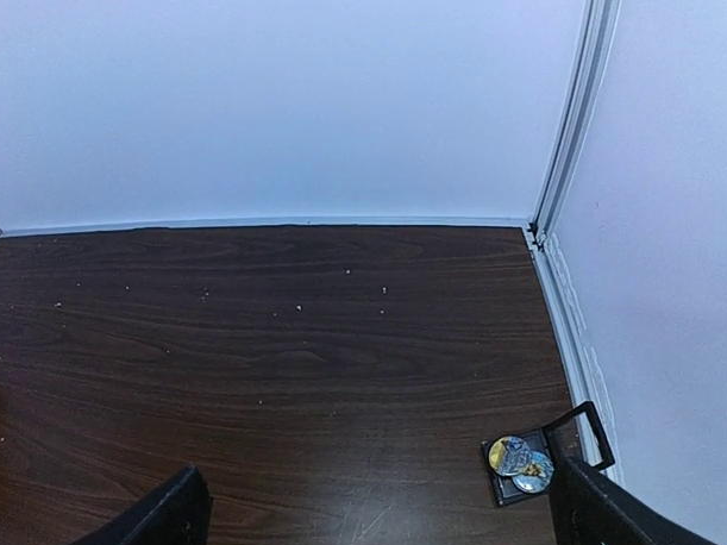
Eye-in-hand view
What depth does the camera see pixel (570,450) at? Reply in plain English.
Looking through the camera, pixel (570,450) is about 0.363 meters away.
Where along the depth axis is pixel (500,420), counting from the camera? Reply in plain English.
The distance from the camera to pixel (500,420) is 0.398 meters.
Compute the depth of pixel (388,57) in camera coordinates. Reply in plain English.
Pixel (388,57) lies at roughly 0.457 meters from the camera.
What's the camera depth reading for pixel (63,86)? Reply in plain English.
Along the camera's viewing axis, pixel (63,86) is 0.464 meters out.
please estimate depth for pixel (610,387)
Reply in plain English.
Relative to the camera, pixel (610,387) sits at a depth of 0.402 meters.
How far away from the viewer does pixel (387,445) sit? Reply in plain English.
The camera is separated from pixel (387,445) by 0.387 meters.
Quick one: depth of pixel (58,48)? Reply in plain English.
The photo places pixel (58,48) at a depth of 0.418 meters.
